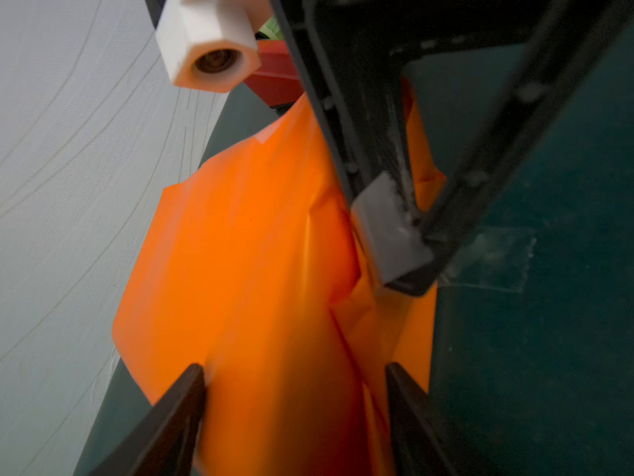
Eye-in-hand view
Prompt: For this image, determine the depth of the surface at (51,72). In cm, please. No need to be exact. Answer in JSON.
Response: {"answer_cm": 31}

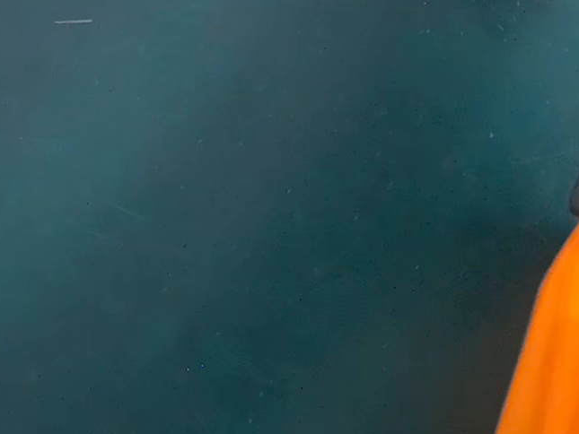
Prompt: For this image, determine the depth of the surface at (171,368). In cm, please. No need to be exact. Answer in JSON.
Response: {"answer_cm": 24}

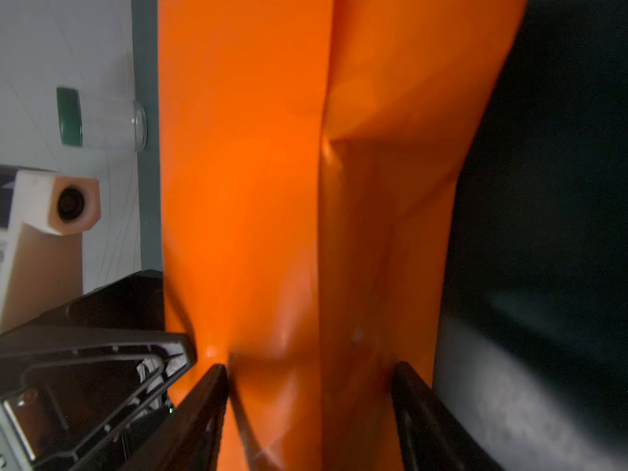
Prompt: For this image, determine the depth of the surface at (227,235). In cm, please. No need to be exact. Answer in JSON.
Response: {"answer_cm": 8}

